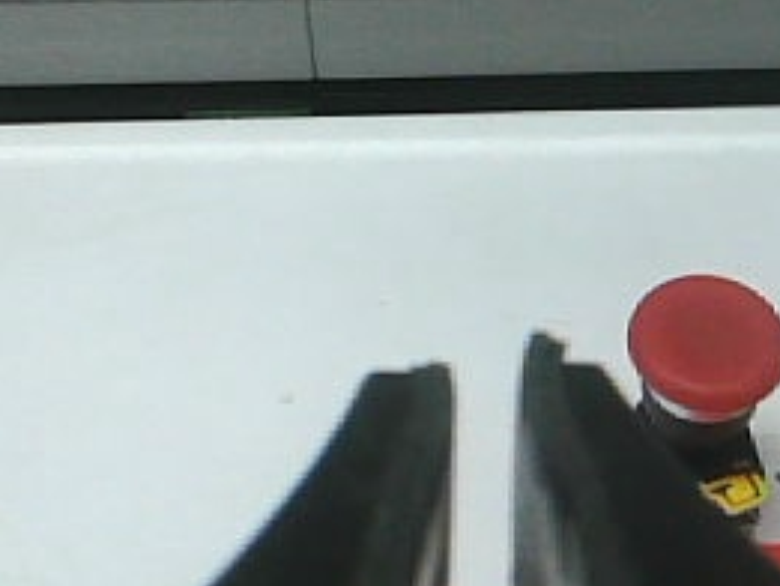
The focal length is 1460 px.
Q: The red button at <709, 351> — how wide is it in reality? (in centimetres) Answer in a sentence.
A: Edge to edge, the red button at <709, 351> spans 3.7cm.
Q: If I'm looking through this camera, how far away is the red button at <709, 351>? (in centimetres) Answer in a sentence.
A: The red button at <709, 351> appears at a camera distance of 34.5cm.
